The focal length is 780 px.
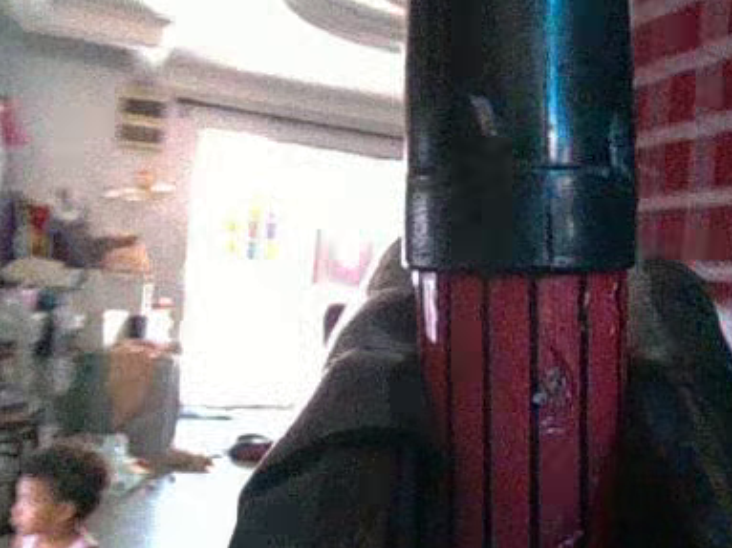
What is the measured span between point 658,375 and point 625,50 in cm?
2.8

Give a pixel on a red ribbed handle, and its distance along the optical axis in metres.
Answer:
(532, 499), 0.067 metres

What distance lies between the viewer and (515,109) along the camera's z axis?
6.5cm

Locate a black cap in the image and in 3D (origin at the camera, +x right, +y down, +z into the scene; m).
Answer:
[520, 79], at (0.013, -0.016, 0.065)

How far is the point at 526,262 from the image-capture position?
6.5 cm

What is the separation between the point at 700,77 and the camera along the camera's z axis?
42.9 cm

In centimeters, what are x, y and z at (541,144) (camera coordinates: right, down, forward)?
(1.5, -1.1, 6.4)

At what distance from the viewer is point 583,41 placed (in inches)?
2.50

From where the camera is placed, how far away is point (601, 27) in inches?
2.50

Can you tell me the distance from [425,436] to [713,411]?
0.025 metres

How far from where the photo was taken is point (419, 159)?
69 mm

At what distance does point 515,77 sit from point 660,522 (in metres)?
0.038

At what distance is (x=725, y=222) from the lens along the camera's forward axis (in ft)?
1.365

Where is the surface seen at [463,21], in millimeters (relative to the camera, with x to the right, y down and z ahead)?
(8, -22, 67)

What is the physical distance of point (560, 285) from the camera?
0.218ft

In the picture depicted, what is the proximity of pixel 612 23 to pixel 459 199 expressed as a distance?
0.065 feet
